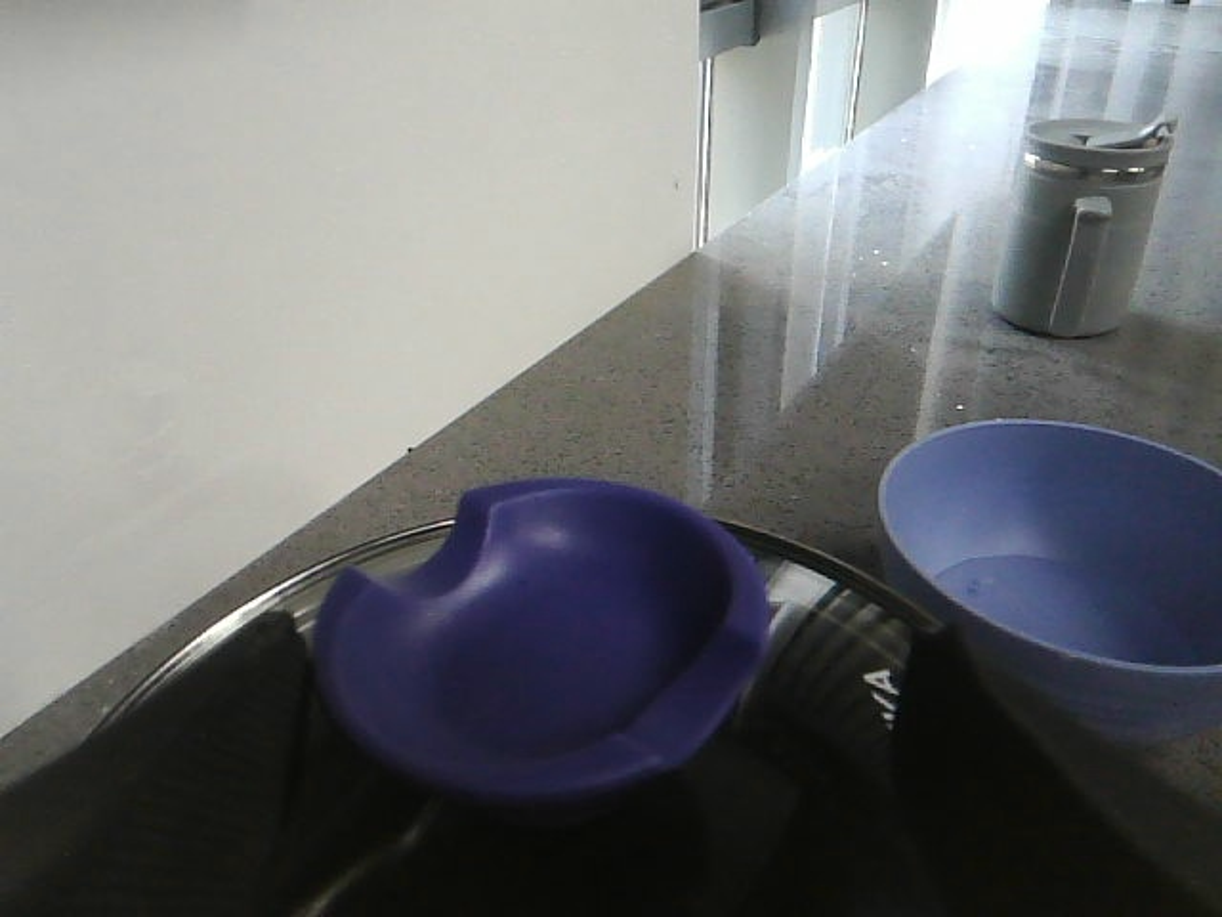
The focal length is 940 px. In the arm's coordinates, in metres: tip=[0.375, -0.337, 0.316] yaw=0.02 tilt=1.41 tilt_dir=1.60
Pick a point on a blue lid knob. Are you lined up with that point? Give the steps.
Blue lid knob: at (545, 639)
Where the gripper would land if it went straight down: (611, 730)
Gap right in the image ≈ -0.010 m
Gap up in the image ≈ 0.017 m
Image right, in the arm's axes = (cos(yaw), sin(yaw)) = (cos(0.02), sin(0.02)) = (1.000, 0.020)
Image up, in the arm's axes = (-sin(yaw), cos(yaw)) = (-0.020, 1.000)
Move = gap right · image right + gap up · image up = -0.010 · (1.000, 0.020) + 0.017 · (-0.020, 1.000) = (-0.010, 0.017) m
New position = tip + move = (0.375, -0.337) + (-0.010, 0.017) = (0.365, -0.320) m
Length of the move = √((-0.010)² + 0.017²) = 0.01972 m
Lined up (within 0.02 m)? 0.01972 < 0.02, so yes
